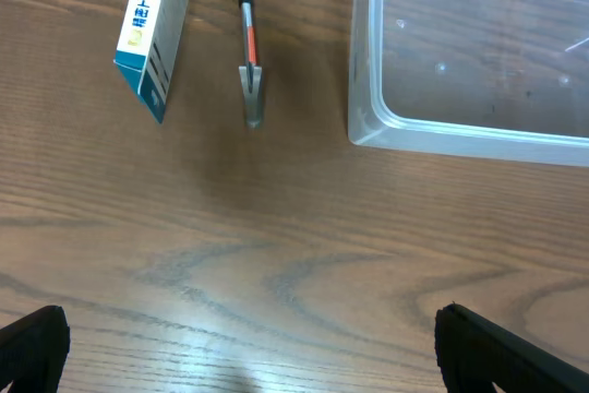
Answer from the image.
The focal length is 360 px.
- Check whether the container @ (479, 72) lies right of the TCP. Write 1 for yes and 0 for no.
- 1
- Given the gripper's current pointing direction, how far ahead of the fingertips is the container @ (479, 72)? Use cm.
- Roughly 27.5 cm.
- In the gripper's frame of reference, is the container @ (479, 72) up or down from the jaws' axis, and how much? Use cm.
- It's 3.2 cm up in the gripper's frame.
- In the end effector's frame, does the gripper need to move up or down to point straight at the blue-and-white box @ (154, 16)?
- You'd move up.
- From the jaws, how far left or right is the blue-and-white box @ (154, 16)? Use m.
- About 0.072 m left.
